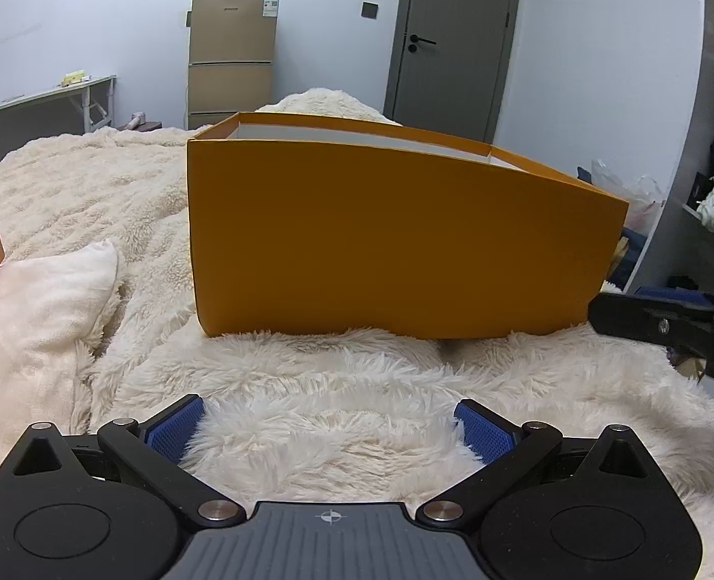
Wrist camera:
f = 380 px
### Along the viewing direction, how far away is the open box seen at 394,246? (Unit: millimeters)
201 millimeters

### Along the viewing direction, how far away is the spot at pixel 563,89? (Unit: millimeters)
1630 millimeters

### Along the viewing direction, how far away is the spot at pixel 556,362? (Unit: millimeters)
221 millimeters

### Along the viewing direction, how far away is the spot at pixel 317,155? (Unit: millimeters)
170 millimeters

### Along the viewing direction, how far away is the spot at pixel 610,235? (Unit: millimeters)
225 millimeters

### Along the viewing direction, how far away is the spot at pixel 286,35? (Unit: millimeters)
1667 millimeters

